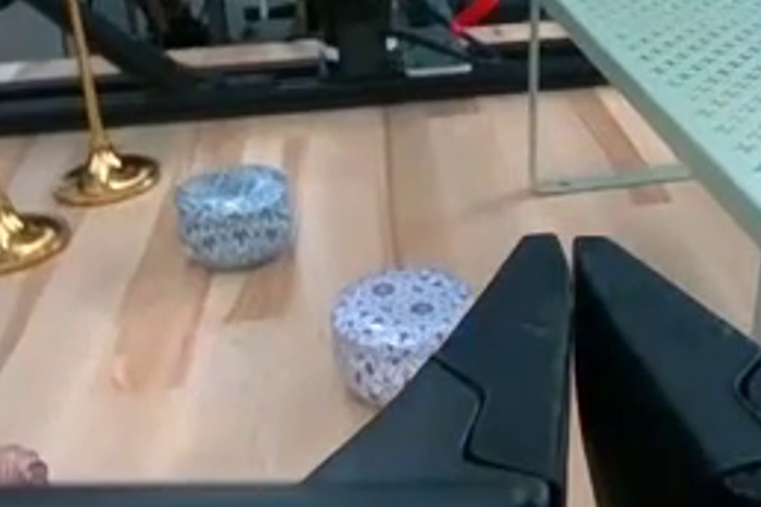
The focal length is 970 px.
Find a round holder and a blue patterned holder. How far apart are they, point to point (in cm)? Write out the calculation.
Round holder: pixel (396, 316), depth ≈ 40.1 cm
Blue patterned holder: pixel (234, 201), depth ≈ 50.8 cm
Gap in the image plane ≈ 10.4 cm
Depth gap = 50.8 − 40.1 = 10.7 cm
Total distance = √(gap in the image plane² + depth gap²) = √(10.4² + 10.7²) = 14.9 cm
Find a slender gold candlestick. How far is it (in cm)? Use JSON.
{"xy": [16, 237], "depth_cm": 54.4}
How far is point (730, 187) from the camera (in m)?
0.291
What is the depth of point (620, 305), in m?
0.087
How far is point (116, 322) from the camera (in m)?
0.477
